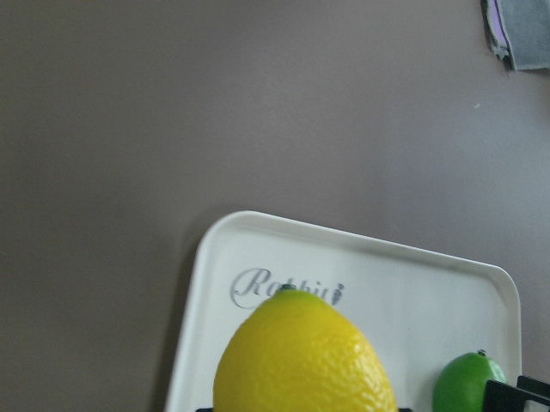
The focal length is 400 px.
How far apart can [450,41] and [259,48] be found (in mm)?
166

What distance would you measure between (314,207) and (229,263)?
63mm

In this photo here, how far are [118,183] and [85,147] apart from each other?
0.023 meters

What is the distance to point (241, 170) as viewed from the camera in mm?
221

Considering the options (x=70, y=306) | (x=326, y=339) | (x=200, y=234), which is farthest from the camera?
(x=200, y=234)

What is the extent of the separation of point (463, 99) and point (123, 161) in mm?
252

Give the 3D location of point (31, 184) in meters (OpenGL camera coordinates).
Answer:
(-0.109, 0.010, -0.178)

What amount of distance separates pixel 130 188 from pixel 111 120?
3.6cm

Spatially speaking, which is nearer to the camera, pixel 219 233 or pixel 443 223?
pixel 219 233

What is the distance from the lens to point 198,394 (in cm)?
18.5

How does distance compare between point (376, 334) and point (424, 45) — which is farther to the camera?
point (424, 45)

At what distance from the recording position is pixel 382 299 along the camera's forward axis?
238 mm

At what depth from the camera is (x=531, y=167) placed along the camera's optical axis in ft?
1.053

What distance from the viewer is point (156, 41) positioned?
8.57 inches

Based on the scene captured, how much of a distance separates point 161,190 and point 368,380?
13.8 centimetres

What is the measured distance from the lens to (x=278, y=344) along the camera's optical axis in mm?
109

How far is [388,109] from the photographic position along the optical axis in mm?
274

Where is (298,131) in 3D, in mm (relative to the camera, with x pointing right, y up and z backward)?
(14, 46, -241)

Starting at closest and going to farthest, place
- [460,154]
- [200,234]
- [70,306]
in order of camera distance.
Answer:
[70,306] < [200,234] < [460,154]

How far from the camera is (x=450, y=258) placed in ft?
0.874

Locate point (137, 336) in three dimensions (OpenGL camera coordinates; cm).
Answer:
(-6.3, -5.9, -18.3)

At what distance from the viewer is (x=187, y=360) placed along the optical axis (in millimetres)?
186
